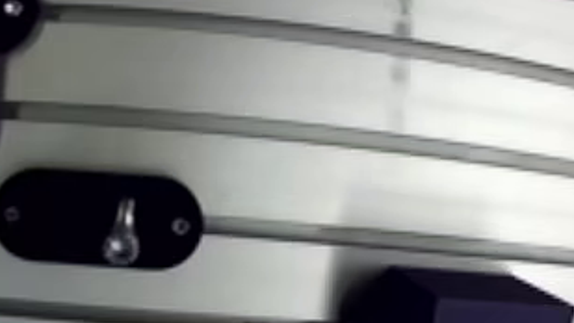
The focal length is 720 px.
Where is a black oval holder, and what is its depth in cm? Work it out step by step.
Location: (52, 205)
Edges: (93, 264), (99, 173)
Apparent span = √((99 − 93)² + (264 − 173)²) = 91 px
Physical span ≈ 4.4 cm
Distance from the camera = focal length × physical span / apparent span = 720 × 4.4 / 91 = 34.8 cm
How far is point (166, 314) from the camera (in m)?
0.370
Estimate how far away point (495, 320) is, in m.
0.298
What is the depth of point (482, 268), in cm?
36.7
